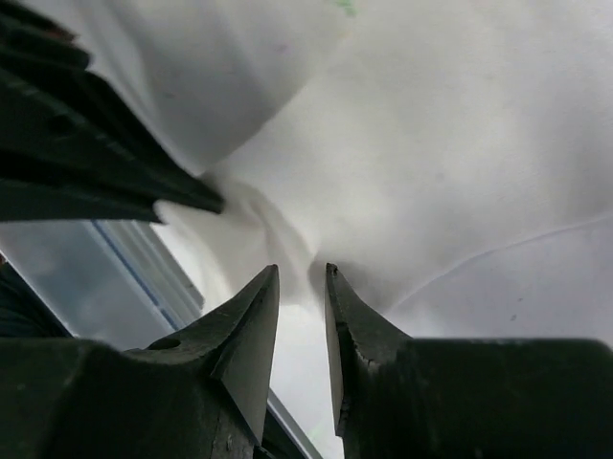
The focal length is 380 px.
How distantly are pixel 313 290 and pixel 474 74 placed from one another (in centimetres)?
13.3

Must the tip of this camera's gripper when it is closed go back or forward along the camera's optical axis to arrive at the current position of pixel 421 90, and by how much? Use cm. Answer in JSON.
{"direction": "back", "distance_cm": 3.1}

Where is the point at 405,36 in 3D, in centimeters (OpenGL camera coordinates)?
(2.7, 5.7, -11.2)

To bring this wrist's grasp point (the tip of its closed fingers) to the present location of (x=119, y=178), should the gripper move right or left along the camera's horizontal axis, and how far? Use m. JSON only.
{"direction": "left", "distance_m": 0.066}

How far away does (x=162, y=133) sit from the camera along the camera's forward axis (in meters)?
0.206

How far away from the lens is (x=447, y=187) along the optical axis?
130 mm

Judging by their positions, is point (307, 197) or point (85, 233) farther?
point (85, 233)

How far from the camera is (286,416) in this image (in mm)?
328

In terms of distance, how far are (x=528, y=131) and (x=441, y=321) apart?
9.0 centimetres

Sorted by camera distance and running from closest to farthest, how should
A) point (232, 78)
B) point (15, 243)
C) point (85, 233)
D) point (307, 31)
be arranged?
point (307, 31)
point (232, 78)
point (85, 233)
point (15, 243)

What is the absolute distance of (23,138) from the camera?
107 millimetres

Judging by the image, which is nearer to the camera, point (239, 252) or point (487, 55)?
point (487, 55)

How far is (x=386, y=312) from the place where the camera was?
0.597 feet

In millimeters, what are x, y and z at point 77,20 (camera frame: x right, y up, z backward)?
(-124, 109, -195)

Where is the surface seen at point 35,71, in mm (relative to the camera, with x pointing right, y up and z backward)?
(-91, 52, -122)

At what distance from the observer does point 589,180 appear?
105 mm

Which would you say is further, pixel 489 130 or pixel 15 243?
pixel 15 243

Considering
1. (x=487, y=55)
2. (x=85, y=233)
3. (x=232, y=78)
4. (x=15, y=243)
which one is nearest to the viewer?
(x=487, y=55)

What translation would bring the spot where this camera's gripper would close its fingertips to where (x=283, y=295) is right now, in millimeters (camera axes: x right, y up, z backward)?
(-13, -22, -72)

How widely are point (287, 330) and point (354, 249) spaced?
100 millimetres

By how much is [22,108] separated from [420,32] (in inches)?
4.49

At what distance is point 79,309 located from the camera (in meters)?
0.544

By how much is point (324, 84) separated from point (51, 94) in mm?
98

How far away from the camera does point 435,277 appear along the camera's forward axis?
0.154 metres

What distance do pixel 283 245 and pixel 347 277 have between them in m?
0.037

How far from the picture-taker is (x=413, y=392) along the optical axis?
33mm

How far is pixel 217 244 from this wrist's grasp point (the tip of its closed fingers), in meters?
0.051
